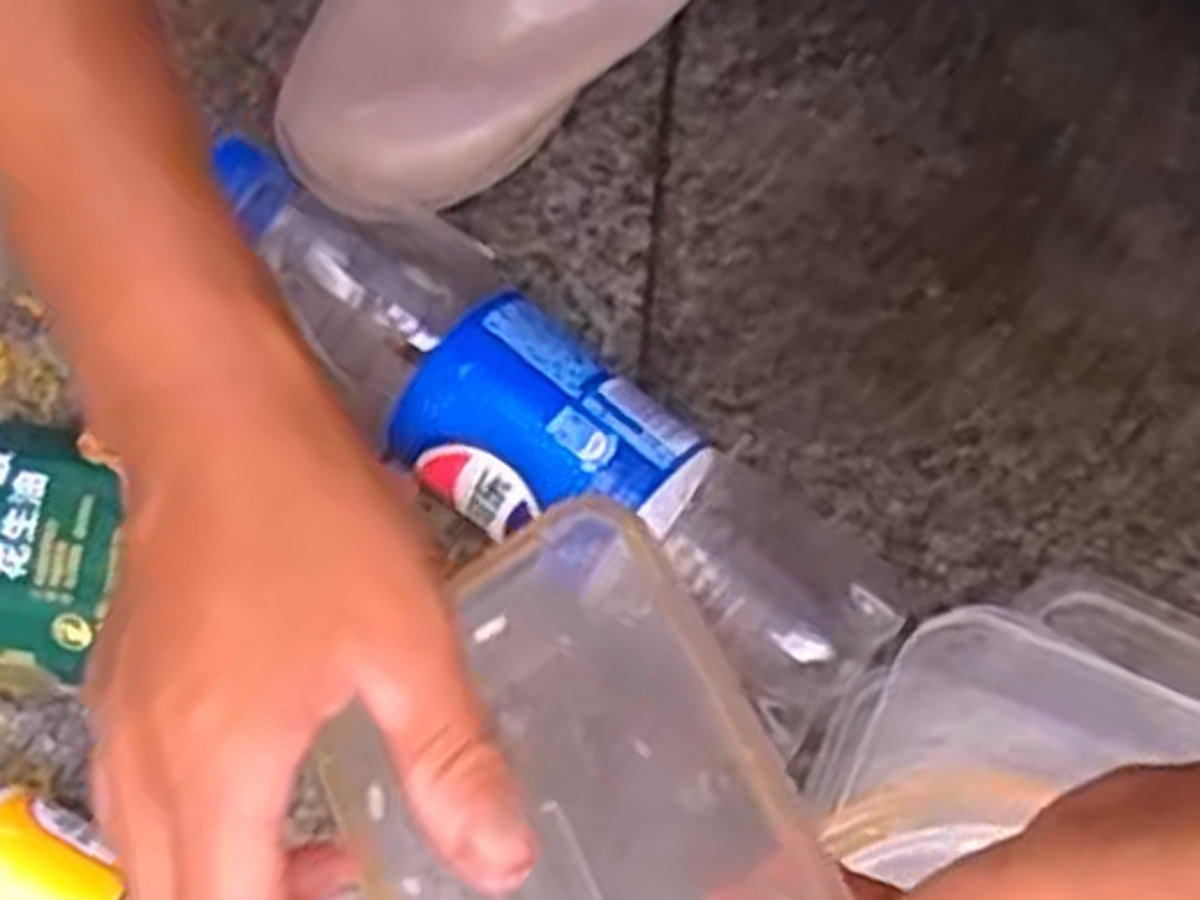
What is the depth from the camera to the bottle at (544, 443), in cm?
47.3
